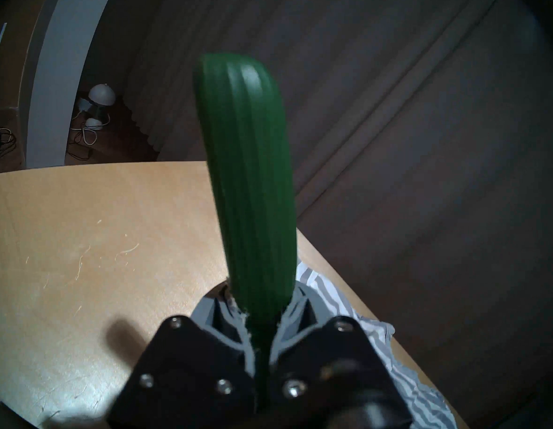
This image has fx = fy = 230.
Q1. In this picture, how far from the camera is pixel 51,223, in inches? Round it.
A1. roughly 8 inches

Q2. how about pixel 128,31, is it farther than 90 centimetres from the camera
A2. yes

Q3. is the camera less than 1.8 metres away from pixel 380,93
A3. yes

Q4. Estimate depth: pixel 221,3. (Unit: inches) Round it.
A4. roughly 41 inches

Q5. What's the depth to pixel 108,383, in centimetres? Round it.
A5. roughly 14 centimetres

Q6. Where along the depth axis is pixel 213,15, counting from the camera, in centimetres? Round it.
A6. roughly 109 centimetres

